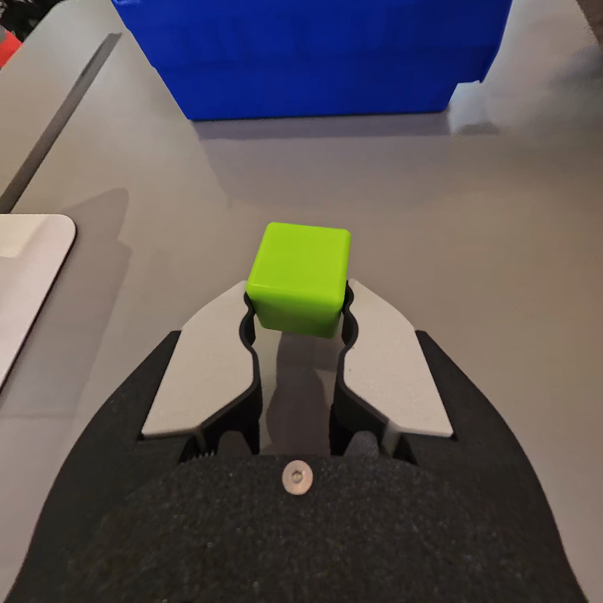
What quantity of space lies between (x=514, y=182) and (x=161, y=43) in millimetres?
310

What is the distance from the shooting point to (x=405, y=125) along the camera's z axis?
239mm

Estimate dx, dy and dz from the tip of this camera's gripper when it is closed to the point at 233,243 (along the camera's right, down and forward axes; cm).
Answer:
(-5.6, -3.9, 6.9)

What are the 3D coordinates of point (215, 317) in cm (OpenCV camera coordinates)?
(-3.3, 0.6, 9.8)

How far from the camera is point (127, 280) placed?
0.21m

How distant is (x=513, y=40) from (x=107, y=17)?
22.65 inches

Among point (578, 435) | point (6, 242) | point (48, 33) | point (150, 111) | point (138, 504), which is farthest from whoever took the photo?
point (48, 33)

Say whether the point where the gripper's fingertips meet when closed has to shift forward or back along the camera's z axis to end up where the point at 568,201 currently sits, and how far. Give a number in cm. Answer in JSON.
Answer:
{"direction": "forward", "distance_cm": 4.7}

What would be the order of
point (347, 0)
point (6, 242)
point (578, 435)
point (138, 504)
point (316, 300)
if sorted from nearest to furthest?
point (138, 504) → point (316, 300) → point (578, 435) → point (347, 0) → point (6, 242)

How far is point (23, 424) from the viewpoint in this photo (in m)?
0.18

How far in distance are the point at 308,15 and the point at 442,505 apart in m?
0.28

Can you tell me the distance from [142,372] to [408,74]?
28.6 cm

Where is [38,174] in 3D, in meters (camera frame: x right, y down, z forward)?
(-0.288, -0.140, 0.277)

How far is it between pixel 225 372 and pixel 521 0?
50.4 cm

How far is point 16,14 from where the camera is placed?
1.85 m

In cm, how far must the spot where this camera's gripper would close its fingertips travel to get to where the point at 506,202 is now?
18.2

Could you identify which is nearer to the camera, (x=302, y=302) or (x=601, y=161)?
(x=302, y=302)

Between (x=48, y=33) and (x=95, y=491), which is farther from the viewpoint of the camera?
(x=48, y=33)

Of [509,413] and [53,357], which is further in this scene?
[53,357]

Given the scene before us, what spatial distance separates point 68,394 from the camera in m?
0.18

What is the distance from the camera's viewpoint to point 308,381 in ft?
0.54

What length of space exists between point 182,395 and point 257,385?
0.066 ft

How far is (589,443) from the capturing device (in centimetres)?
13.6

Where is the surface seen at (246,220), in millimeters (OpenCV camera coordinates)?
(-48, -71, 220)

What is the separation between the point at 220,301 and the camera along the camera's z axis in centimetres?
10.7

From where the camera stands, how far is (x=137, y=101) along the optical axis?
30.6 cm

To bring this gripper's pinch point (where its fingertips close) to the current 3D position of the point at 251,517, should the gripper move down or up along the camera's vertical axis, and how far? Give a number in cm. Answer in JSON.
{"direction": "down", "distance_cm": 4.7}
